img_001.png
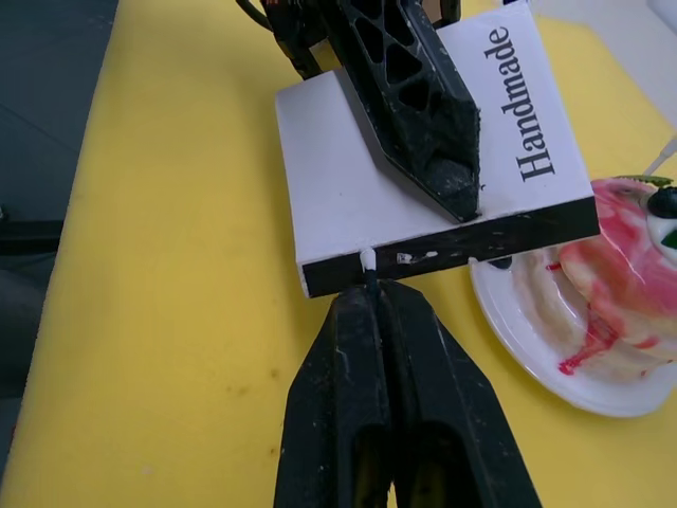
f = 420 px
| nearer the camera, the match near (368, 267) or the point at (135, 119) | match near (368, 267) |
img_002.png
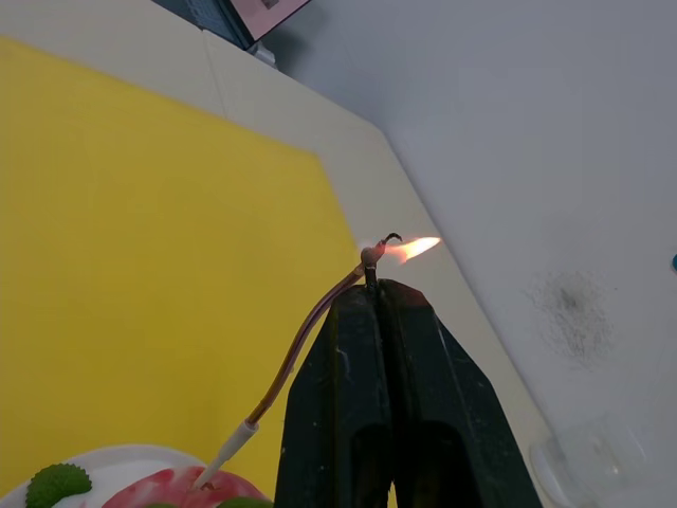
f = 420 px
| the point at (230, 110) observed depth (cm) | 45 |
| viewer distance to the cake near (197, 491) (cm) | 14 |
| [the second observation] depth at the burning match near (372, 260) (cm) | 12 |
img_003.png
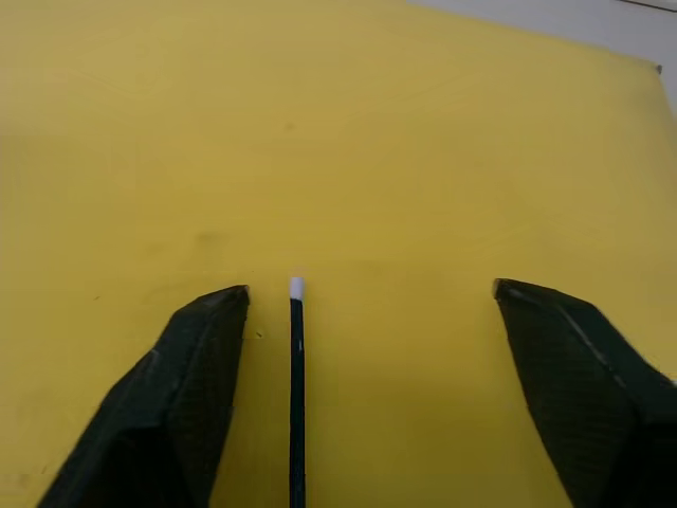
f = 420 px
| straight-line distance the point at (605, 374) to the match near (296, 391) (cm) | 6 |
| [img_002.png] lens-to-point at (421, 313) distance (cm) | 8 |
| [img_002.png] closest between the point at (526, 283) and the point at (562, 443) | point at (562, 443) |
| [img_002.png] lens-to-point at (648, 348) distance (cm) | 47 |
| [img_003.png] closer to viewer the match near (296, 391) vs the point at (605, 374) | point at (605, 374) |
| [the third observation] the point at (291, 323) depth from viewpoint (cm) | 10 |
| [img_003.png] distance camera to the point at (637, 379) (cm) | 6 |
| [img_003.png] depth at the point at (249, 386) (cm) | 9 |
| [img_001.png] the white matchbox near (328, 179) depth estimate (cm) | 13 |
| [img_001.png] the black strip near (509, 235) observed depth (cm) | 11 |
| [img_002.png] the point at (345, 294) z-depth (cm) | 9 |
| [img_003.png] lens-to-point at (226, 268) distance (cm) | 10 |
